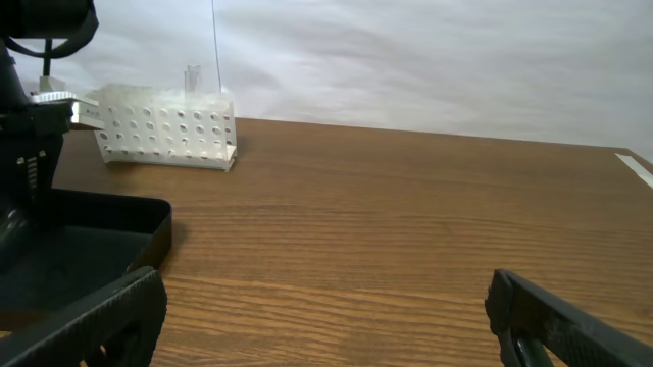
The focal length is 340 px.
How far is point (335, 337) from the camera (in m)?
0.268
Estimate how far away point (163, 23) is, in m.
0.553
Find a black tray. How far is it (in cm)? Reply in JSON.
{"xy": [100, 234], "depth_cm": 34.4}
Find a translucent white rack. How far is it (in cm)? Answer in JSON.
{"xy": [168, 126], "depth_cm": 44.0}
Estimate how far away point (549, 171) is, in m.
0.536
